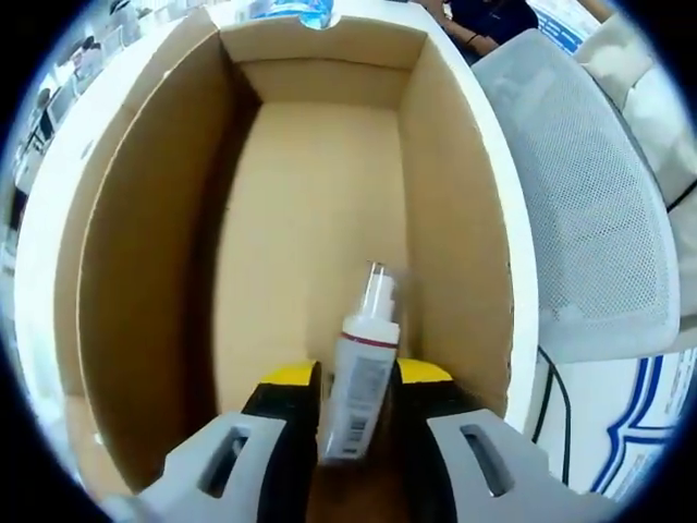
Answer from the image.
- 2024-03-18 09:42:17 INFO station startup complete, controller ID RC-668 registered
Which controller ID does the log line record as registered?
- RC-668
- What depth would a depth sensor at the camera report for point (307, 410)? Measure in cm.
- 6.7 centimeters
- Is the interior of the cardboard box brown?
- Yes, it is brown.
- does the small white spray bottle located at (368, 338) sit closer to the lens than point (395, 65) does
(yes/no)
- Yes
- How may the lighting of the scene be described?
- Bright overall
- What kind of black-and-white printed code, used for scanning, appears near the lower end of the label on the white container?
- Barcode
